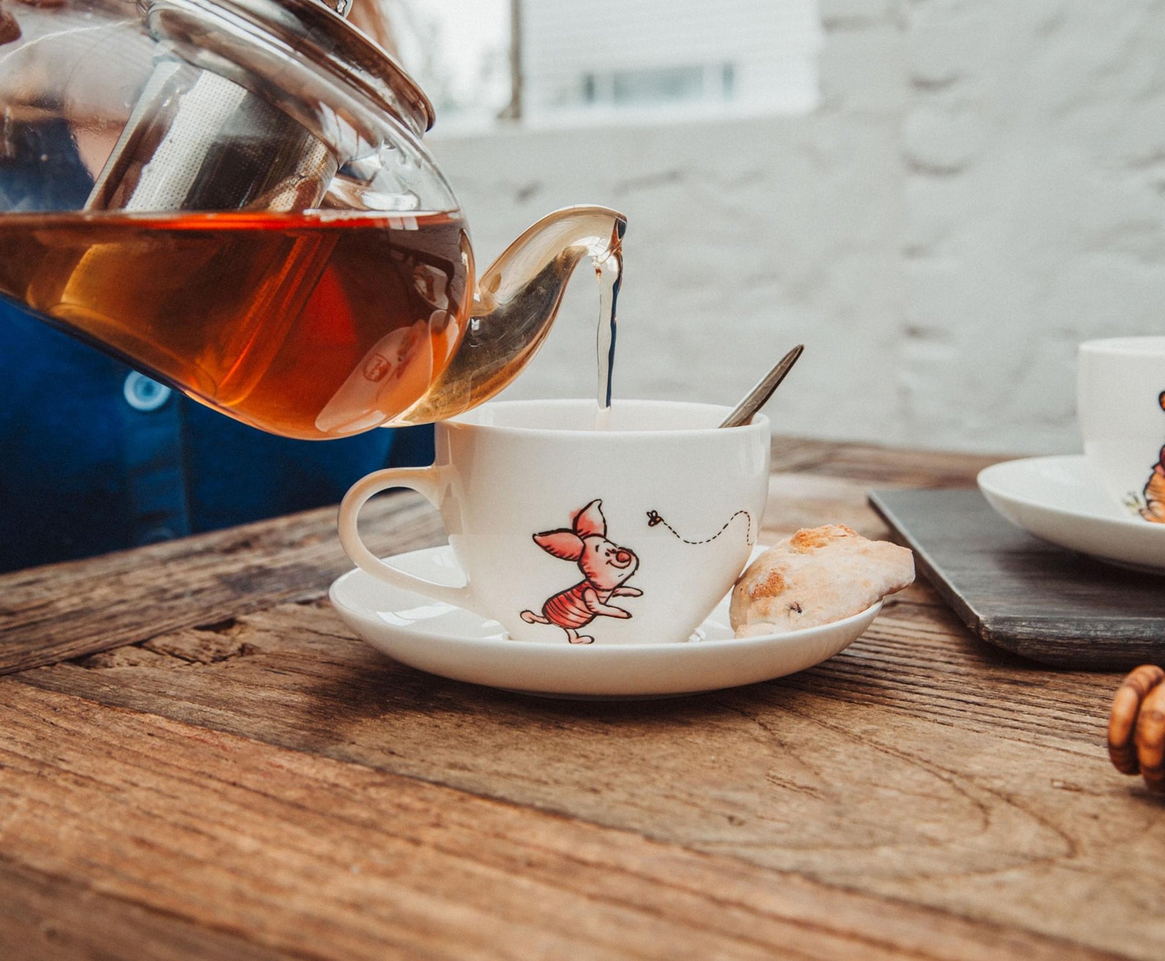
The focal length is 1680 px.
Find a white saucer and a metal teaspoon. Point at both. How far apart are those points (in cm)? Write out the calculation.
White saucer: at (567, 663), depth ≈ 40.4 cm
Metal teaspoon: at (762, 390), depth ≈ 48.5 cm
Gap across the image ≈ 8.9 cm
Depth gap = 48.5 - 40.4 = 8.1 cm
Total distance = √(gap across the image² + depth gap²) = √(8.9² + 8.1²) = 12.0 cm
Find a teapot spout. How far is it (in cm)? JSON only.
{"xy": [520, 307], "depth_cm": 46.6}
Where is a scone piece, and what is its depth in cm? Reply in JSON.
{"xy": [817, 580], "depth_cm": 44.2}
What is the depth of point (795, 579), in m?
0.445
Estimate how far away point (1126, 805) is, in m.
0.368
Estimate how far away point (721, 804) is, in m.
0.369
